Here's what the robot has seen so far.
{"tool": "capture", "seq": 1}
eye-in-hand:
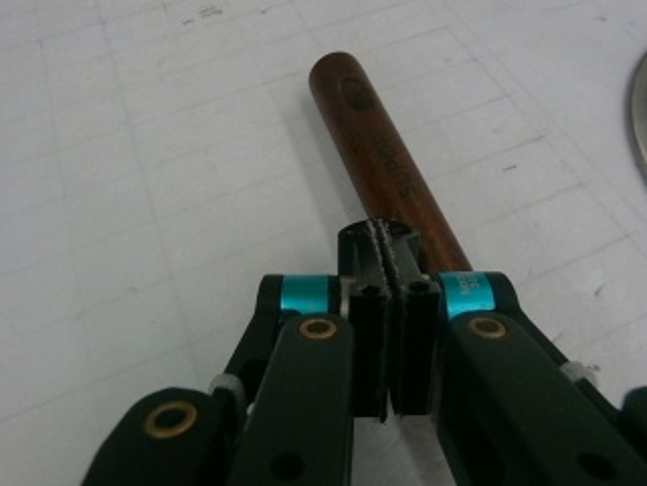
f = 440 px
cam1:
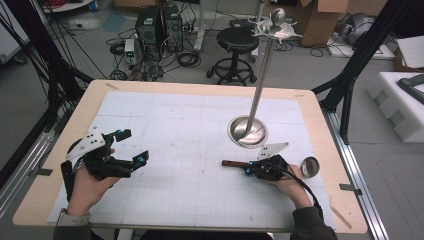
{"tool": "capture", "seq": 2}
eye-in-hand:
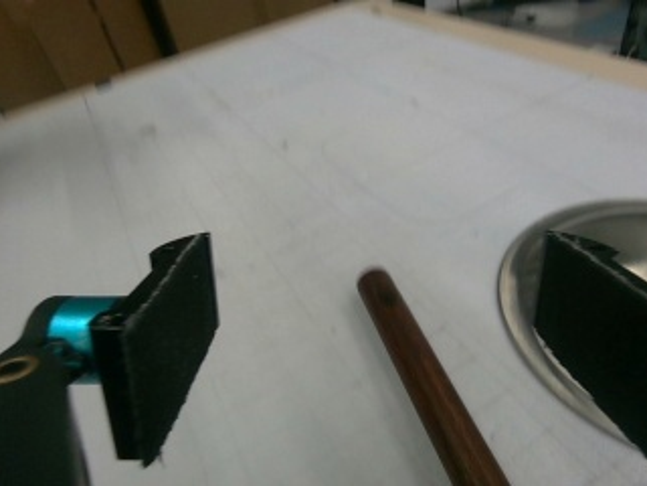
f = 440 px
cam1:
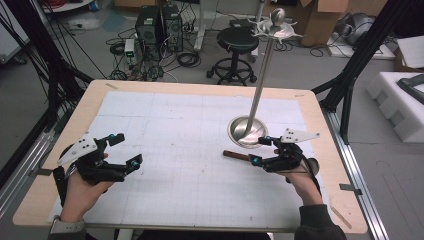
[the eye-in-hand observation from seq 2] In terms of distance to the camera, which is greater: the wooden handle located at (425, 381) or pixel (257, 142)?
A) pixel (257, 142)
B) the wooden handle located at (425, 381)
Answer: A)
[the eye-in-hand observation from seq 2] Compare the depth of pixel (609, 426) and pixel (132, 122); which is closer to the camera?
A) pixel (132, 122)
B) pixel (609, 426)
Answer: B)
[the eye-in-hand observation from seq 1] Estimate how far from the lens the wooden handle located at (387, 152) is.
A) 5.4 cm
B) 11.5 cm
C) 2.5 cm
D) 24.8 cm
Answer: B)
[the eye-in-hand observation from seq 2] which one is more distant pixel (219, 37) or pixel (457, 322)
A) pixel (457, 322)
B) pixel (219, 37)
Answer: B)
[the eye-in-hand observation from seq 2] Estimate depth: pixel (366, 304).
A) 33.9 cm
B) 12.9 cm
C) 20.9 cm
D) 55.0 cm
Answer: C)
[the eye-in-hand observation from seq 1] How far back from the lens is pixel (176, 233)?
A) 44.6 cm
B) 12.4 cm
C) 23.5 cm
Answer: B)
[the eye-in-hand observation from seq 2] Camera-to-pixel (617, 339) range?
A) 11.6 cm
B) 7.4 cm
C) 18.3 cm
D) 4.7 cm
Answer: B)
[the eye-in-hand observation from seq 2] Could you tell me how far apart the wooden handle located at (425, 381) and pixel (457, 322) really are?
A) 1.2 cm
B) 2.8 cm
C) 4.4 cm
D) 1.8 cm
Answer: C)
